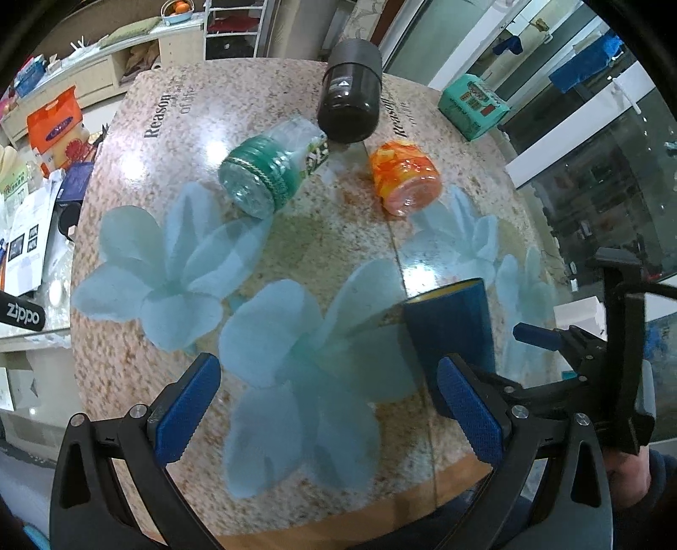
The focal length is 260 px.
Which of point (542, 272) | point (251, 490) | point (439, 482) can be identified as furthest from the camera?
point (542, 272)

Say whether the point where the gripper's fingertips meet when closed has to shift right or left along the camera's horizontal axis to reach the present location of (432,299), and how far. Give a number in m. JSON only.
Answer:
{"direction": "right", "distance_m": 0.078}

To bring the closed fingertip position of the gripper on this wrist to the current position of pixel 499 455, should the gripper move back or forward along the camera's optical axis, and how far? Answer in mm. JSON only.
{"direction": "back", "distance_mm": 78}

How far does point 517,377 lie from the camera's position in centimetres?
26.9

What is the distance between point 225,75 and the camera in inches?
10.07

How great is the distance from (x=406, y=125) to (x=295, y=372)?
352 mm

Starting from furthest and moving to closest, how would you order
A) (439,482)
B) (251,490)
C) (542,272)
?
1. (542,272)
2. (439,482)
3. (251,490)

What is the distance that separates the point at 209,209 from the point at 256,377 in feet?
0.491

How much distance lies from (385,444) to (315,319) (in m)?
0.134

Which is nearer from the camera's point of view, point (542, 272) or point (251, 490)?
point (251, 490)

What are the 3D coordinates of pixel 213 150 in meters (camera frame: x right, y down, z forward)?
(-0.123, -0.134, 0.223)

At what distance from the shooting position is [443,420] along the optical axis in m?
0.222

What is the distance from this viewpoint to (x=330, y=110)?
22.0cm

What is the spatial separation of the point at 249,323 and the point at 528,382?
14.65 inches

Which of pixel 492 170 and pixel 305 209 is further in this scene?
pixel 492 170

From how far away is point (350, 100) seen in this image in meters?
0.212

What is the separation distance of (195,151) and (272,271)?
0.156 metres

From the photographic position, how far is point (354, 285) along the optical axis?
0.230 m

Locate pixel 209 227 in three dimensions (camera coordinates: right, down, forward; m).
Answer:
(-0.107, -0.046, 0.204)

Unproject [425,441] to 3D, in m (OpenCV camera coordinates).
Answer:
(0.091, 0.160, 0.211)

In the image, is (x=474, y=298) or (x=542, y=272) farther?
(x=542, y=272)

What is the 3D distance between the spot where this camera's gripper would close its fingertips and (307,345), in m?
0.079

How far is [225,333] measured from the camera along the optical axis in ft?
0.615

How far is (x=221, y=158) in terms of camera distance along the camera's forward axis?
0.223m

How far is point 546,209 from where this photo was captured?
5.330ft

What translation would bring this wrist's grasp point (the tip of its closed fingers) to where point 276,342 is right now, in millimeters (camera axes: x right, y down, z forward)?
(-45, 14, 67)

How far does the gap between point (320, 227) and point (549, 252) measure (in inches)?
92.43
